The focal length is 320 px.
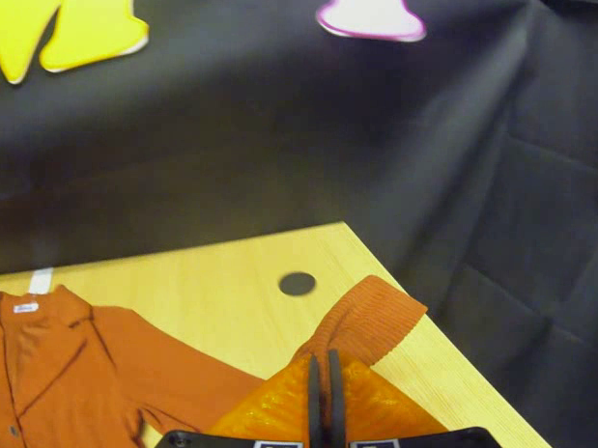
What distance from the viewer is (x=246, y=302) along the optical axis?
0.41 m

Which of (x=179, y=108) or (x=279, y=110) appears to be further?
(x=279, y=110)

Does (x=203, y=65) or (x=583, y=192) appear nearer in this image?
(x=203, y=65)

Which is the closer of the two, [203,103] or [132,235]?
[203,103]

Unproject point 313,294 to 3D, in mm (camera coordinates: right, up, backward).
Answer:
(19, -113, -424)

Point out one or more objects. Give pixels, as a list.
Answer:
- sleeve [363, 322]

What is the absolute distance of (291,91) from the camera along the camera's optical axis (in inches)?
15.25

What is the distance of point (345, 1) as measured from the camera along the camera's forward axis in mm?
314

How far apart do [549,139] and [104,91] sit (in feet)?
2.39

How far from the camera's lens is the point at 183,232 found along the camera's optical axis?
1.633 feet

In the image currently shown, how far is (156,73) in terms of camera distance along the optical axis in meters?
0.32

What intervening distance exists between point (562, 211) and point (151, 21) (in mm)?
749

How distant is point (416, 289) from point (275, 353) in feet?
1.68

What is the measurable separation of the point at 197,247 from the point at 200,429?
0.36 m

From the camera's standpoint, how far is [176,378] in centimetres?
28.6

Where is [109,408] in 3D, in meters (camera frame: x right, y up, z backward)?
(-0.216, -0.228, -0.233)

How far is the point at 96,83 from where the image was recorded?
29.1 cm

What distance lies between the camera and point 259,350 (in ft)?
1.10
